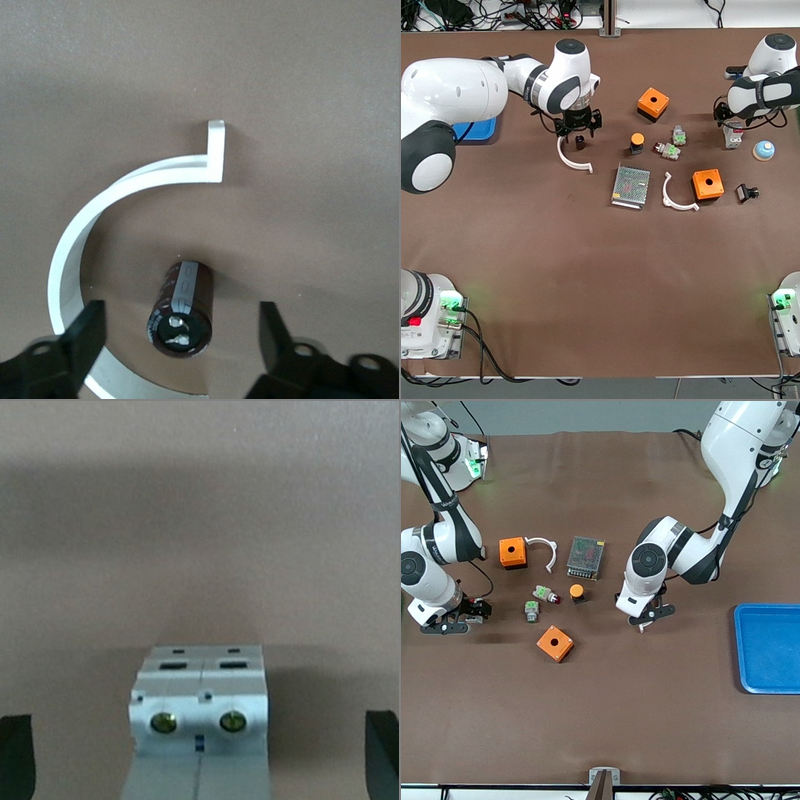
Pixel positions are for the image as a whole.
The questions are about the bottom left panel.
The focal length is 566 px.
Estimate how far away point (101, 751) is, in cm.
19.3
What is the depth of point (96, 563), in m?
0.183
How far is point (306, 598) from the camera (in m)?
0.184
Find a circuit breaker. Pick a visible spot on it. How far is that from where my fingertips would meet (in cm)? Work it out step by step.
Where the fingertips would meet: at (199, 723), depth ≈ 16.4 cm
Circuit breaker: at (198, 771), depth ≈ 14.1 cm
Ahead = object depth - fingertip depth = 14.1 - 16.4 = -2.3 cm
Right of the fingertips ≈ 0.1 cm
Down from the fingertips ≈ 0.4 cm
Straight-line distance = sqrt(ahead^2 + right^2 + down^2) = sqrt((-2.3)^2 + 0.1^2 + 0.4^2) = 2.3 cm
